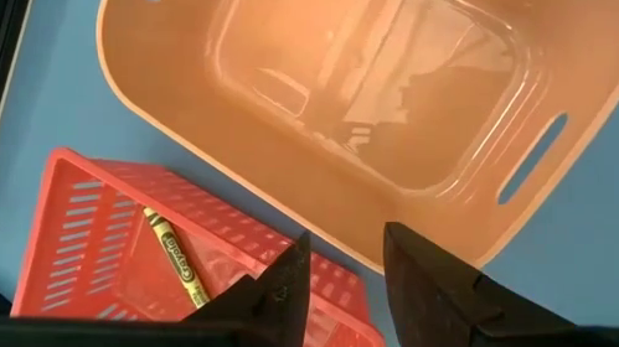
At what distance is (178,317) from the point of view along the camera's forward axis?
231 millimetres

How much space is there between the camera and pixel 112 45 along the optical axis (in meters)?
0.148

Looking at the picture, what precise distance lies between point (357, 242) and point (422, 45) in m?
0.089

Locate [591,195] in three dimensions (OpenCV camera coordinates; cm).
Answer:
(11.2, 0.9, 16.2)

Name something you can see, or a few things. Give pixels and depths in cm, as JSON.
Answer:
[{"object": "red basket", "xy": [86, 232], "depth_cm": 20.0}]

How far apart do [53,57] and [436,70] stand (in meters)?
0.210

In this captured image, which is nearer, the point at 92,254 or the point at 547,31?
the point at 547,31

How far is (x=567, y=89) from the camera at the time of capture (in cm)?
13.3

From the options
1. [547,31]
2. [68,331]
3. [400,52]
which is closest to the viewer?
[68,331]

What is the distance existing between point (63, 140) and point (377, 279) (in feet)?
0.647

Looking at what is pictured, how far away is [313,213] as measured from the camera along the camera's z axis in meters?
0.137

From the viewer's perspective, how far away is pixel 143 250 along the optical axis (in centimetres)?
23.0

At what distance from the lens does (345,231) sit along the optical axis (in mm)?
137

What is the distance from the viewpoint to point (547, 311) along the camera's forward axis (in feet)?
0.209

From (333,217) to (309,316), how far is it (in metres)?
0.087

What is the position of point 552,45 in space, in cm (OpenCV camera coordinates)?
(8.7, -4.6, 14.4)

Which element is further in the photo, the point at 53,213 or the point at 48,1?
the point at 48,1

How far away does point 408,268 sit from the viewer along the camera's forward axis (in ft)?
0.275
